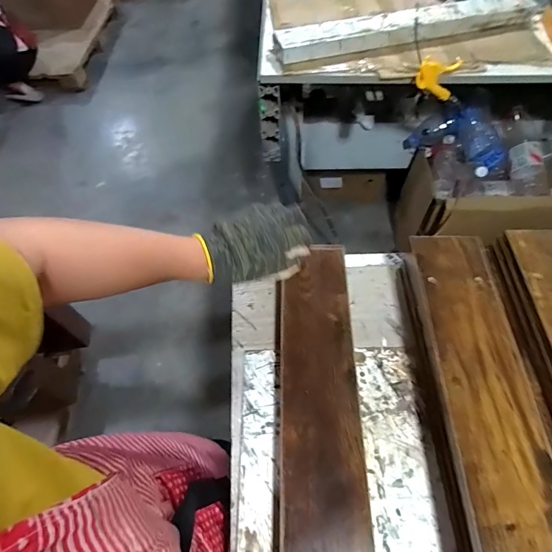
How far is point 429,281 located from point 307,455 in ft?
0.789

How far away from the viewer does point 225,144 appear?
2.300m

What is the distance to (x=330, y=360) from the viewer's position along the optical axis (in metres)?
0.419

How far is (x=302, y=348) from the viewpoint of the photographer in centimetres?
42.8

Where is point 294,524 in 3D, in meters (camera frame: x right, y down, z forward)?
(0.017, 0.232, 0.339)

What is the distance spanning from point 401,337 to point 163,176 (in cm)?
211.3

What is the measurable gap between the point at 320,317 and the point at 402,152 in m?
1.239

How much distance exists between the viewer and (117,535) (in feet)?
0.634

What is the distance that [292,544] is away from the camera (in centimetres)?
33.1

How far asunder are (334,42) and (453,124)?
0.579 meters

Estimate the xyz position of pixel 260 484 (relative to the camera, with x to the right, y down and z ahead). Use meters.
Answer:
(-0.017, 0.222, 0.388)

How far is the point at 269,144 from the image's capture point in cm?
108.2

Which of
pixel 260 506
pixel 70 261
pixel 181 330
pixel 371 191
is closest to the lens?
pixel 70 261

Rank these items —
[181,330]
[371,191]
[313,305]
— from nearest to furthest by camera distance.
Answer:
[313,305]
[181,330]
[371,191]

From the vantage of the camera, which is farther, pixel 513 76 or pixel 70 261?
pixel 513 76

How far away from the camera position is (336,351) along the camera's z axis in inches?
16.73

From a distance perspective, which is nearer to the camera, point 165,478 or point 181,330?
point 165,478

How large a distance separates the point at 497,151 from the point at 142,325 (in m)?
1.448

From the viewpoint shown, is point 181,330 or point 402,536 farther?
point 181,330

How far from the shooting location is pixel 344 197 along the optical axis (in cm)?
189.5

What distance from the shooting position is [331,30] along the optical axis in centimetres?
90.6

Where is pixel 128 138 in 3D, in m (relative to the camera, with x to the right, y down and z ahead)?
(-0.935, -0.866, 2.385)

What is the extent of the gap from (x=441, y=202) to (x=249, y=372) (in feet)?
3.408
